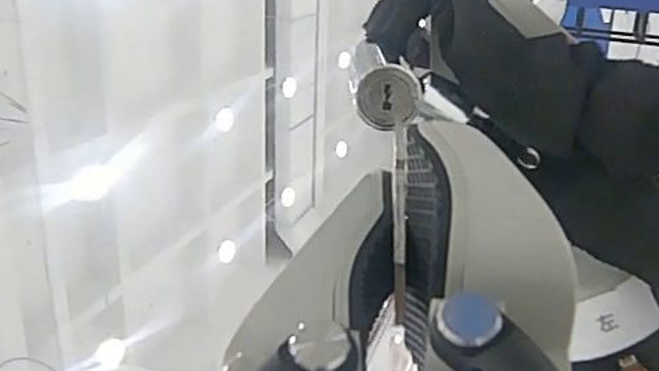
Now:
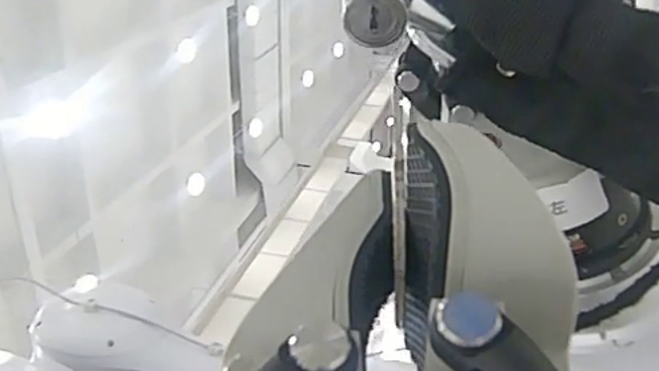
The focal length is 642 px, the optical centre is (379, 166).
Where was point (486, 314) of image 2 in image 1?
moved
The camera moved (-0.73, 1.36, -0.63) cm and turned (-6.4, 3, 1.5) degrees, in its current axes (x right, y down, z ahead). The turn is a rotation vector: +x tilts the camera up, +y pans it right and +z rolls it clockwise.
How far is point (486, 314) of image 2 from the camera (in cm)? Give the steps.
In image 1: it moved, so can't triangulate
Estimated depth ≈ 10.0 cm
